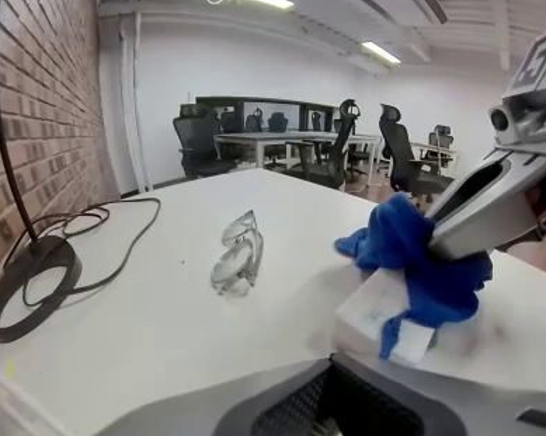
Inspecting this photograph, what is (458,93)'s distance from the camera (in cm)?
292.4

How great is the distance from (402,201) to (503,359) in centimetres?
14.7

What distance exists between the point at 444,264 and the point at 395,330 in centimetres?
6.0

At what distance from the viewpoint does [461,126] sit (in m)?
2.991

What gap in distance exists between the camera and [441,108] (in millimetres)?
3250

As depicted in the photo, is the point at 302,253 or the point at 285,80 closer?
the point at 302,253

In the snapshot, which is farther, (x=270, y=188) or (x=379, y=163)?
(x=379, y=163)

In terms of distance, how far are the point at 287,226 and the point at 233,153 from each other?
3058 millimetres

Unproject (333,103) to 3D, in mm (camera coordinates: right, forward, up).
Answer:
(1292, 4672, 2774)

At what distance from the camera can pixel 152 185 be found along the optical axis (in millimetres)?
3231

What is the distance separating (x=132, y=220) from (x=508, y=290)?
53.7cm

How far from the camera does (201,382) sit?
4.23 inches

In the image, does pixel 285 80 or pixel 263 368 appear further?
pixel 285 80

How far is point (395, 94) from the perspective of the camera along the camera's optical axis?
155.26 inches

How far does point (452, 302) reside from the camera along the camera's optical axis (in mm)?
97

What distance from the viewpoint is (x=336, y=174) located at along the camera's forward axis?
6.197 feet

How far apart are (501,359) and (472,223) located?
0.362 ft

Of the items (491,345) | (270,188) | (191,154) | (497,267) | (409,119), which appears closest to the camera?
(491,345)

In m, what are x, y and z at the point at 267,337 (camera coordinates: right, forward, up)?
(-0.007, 0.134, -0.082)

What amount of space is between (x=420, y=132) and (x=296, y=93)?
2657 mm

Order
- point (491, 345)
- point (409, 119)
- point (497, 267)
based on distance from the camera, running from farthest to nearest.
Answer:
1. point (409, 119)
2. point (497, 267)
3. point (491, 345)

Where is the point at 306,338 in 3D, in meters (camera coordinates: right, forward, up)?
(0.020, 0.129, -0.082)

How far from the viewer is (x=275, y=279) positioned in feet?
0.624
